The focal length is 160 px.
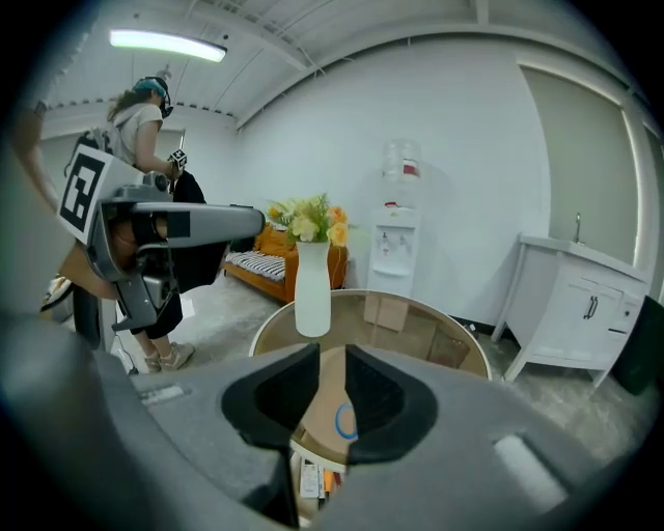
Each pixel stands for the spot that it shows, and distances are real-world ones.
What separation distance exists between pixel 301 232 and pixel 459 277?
4.072ft

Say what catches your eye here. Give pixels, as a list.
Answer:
- scissors [344,421]
- drawer [310,479]

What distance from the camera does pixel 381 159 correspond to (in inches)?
45.67

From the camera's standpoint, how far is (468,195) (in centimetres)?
86.7

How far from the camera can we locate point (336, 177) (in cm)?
143.4

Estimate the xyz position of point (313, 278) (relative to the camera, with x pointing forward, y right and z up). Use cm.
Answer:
(34.8, -4.8, -2.9)

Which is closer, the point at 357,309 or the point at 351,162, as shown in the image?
the point at 357,309

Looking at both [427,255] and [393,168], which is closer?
[393,168]

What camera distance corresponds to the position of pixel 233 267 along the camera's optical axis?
157.1cm

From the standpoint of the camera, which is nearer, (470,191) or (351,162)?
(470,191)

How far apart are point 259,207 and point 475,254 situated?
273.0cm

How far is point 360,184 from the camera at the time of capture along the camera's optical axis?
1314 mm

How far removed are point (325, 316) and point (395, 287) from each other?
74.6cm

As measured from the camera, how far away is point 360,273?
1.49 meters

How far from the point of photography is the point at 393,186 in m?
0.93

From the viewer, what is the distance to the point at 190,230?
8.5 centimetres

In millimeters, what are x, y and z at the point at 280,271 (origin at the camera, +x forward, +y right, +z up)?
(1189, -428, -43)

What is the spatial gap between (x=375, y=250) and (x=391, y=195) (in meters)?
0.39
